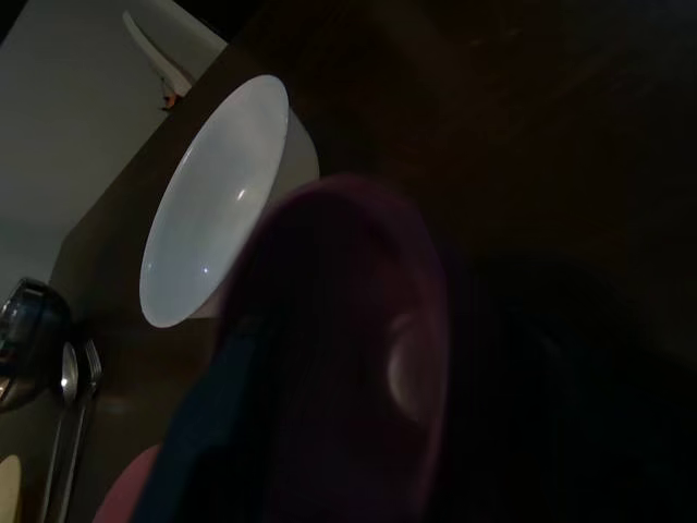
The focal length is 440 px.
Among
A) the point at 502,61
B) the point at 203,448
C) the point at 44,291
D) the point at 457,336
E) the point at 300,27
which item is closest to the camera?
the point at 203,448

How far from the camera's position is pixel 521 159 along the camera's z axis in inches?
6.08

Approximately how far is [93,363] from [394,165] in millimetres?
408

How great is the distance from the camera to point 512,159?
15.7 cm

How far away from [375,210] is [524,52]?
0.338 feet

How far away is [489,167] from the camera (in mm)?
163

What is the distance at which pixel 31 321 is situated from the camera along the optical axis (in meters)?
0.482

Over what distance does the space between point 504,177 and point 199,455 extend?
0.439ft

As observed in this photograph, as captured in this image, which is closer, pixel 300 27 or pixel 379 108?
pixel 379 108

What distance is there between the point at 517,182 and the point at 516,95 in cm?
3.7

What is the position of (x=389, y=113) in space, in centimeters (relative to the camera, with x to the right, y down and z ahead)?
(2.0, -7.2, 22.3)

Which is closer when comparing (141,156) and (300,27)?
(300,27)

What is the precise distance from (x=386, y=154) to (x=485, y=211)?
7.1 centimetres

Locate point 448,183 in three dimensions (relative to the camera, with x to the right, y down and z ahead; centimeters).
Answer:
(3.9, -2.9, 17.6)

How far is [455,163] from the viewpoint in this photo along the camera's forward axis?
176 mm

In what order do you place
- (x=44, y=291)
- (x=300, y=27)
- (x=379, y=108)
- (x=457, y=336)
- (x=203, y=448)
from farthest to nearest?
(x=44, y=291), (x=300, y=27), (x=379, y=108), (x=457, y=336), (x=203, y=448)

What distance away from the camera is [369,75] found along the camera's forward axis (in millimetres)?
250

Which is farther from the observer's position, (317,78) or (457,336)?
(317,78)

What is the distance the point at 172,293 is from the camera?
25.5cm

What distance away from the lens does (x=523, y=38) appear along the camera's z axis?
171 mm

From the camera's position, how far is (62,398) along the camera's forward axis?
473 mm

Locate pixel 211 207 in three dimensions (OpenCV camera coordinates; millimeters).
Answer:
(-90, -33, 291)

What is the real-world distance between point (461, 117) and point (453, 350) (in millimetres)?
129
